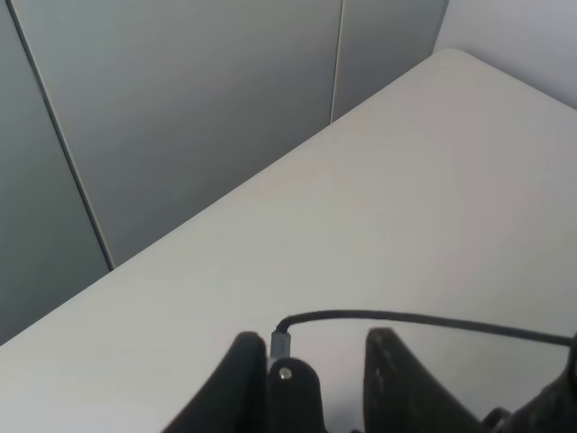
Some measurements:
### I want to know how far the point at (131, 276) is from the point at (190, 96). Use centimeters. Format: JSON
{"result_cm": 25.2}

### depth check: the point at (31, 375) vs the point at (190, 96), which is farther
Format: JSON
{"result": "point at (190, 96)"}

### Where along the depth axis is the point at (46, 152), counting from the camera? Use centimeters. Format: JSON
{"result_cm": 60.5}

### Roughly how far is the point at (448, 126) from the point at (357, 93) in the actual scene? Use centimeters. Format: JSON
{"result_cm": 23.2}

